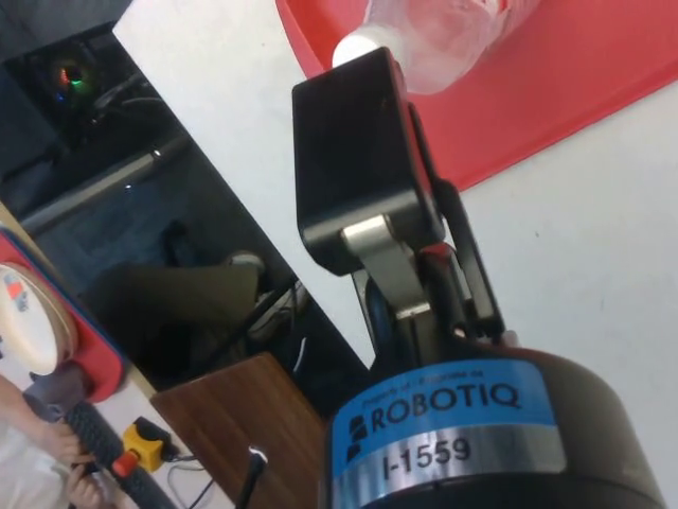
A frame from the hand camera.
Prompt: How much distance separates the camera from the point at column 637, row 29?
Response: Approximately 0.44m.

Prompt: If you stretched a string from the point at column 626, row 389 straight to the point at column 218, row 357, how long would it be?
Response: Approximately 0.94m.

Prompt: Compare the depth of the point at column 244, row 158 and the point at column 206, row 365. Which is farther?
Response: The point at column 206, row 365.

